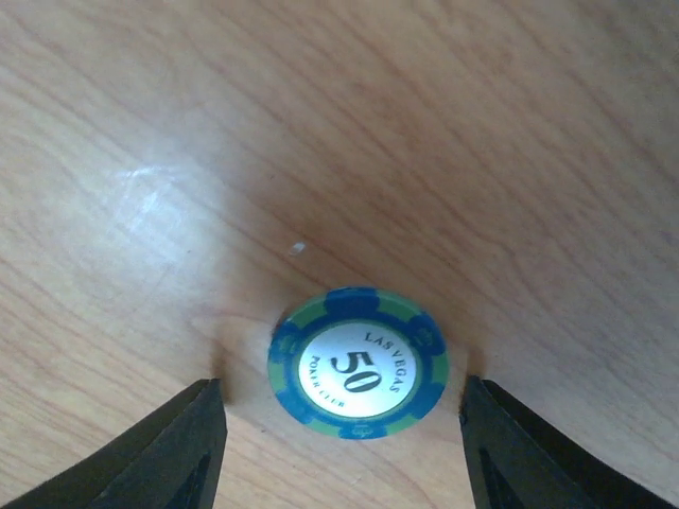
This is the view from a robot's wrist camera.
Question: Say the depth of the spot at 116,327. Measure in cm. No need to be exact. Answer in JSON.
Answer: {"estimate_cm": 9}

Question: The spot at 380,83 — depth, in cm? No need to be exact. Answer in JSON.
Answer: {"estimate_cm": 7}

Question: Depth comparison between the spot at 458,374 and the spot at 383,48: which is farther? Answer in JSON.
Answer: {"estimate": "spot at 458,374"}

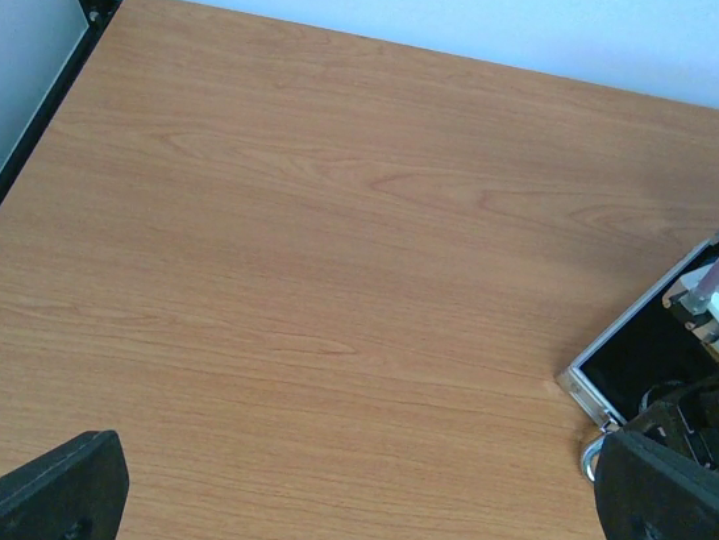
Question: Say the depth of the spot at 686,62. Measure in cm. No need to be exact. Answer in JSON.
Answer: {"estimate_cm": 57}

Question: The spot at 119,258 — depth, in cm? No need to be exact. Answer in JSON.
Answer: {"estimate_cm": 43}

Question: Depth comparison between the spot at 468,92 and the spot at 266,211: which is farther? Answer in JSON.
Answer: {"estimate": "spot at 468,92"}

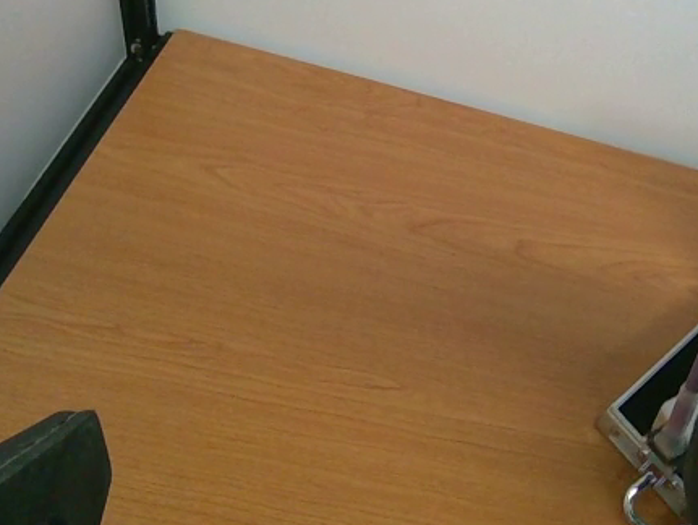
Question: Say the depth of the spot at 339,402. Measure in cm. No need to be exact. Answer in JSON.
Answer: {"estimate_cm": 50}

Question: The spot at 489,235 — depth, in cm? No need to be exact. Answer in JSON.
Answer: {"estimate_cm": 62}

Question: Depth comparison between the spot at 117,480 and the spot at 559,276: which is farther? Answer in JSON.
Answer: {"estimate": "spot at 559,276"}

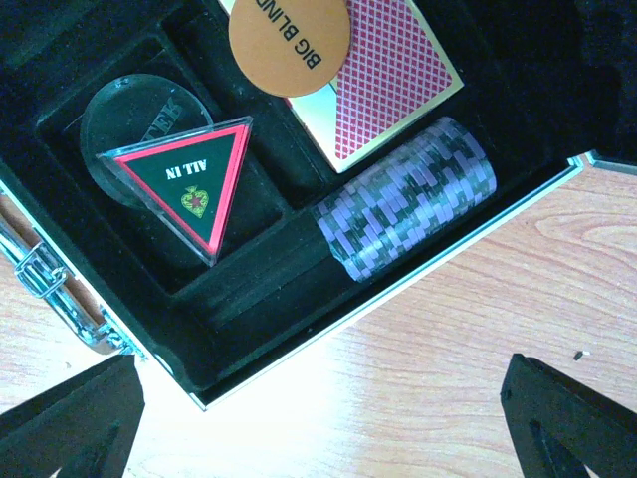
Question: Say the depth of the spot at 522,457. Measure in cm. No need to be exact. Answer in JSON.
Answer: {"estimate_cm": 9}

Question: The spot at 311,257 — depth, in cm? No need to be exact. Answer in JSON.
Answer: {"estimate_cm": 20}

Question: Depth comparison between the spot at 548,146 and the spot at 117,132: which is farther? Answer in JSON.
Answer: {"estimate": "spot at 117,132"}

